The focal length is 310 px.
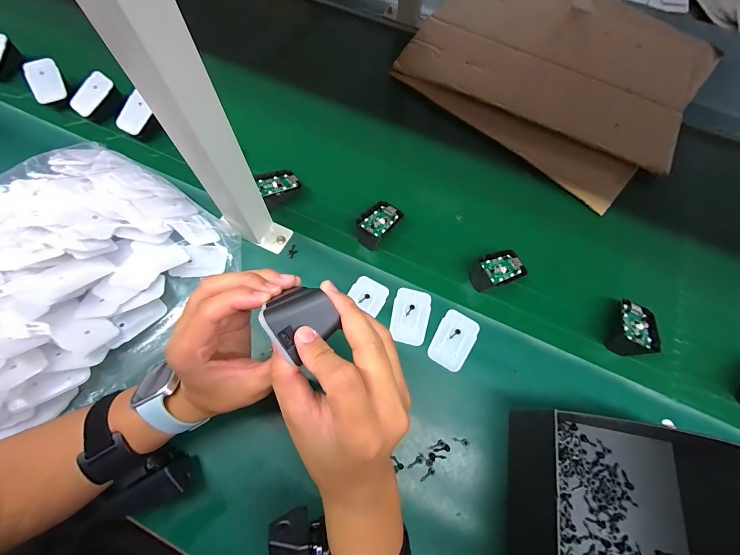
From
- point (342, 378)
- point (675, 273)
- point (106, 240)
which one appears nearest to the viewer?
point (342, 378)

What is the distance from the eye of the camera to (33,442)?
27.5 cm

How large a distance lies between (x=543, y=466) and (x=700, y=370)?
26.6 centimetres

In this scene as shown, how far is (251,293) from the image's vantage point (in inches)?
8.46

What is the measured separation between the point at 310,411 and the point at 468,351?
0.751 feet

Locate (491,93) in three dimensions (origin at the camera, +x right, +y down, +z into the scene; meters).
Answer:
(0.209, -0.317, 0.540)

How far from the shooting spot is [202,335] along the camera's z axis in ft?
0.711

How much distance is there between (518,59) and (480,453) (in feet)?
2.139

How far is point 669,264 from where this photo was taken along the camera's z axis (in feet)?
1.437

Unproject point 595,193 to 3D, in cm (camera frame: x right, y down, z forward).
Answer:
(34.3, -12.8, 47.7)

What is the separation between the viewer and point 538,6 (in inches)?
25.35

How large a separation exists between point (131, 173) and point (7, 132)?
1.011 ft

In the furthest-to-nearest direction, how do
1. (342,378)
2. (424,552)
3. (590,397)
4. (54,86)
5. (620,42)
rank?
1. (620,42)
2. (54,86)
3. (590,397)
4. (424,552)
5. (342,378)

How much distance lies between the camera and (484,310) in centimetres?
41.1

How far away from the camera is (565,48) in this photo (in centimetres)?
64.3

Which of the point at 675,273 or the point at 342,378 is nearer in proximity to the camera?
the point at 342,378

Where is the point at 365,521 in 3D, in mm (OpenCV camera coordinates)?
(-3, 172, 222)

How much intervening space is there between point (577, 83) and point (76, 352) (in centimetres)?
82.3

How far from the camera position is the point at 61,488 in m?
0.271

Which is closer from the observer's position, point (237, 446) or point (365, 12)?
point (237, 446)

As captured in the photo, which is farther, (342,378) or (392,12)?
(392,12)

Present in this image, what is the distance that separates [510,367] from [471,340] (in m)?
0.053

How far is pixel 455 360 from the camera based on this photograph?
367 millimetres
